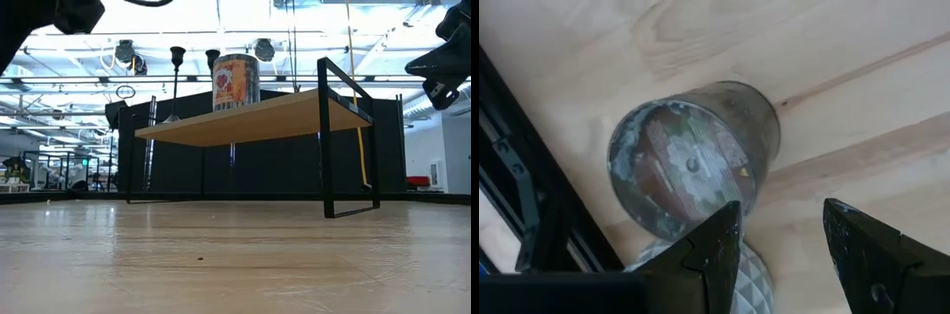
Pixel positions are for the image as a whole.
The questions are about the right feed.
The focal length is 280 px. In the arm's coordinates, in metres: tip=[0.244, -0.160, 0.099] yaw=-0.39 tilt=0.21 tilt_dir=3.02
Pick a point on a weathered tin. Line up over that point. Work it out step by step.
Weathered tin: at (686, 157)
Where the gripper would land: (798, 127)
Gap right in the image ≈ -0.048 m
Gap up in the image ≈ 0.007 m (measured in the arm's xy plane; from this camera angle, the point appears below the landing spot)
Image right, in the arm's axes = (cos(yaw), sin(yaw)) = (cos(-0.39), sin(-0.39)) = (0.925, -0.380)
Image up, in the arm's axes = (-sin(yaw), cos(yaw)) = (0.380, 0.925)
Move = gap right × image right + gap up × image up = -0.048 × (0.925, -0.380) + 0.007 × (0.380, 0.925) = (-0.042, 0.025) m
Target = tip + move = (0.244, -0.160) + (-0.042, 0.025) = (0.202, -0.135) m
Distance to move = √((-0.042)² + 0.025²) = 0.049 m
Lined up before the move (within 0.02 m)? 0.049 ≥ 0.02, so no
